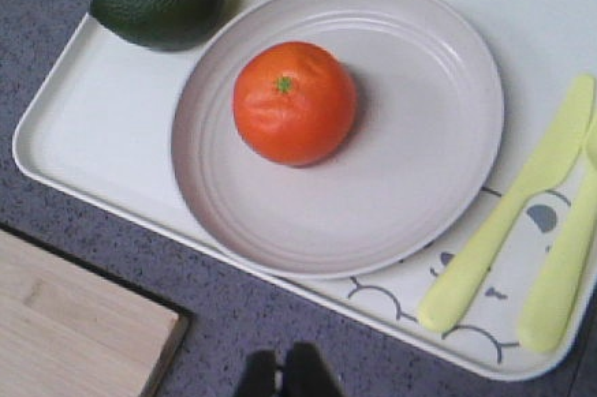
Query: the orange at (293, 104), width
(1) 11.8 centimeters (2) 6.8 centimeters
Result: (2)
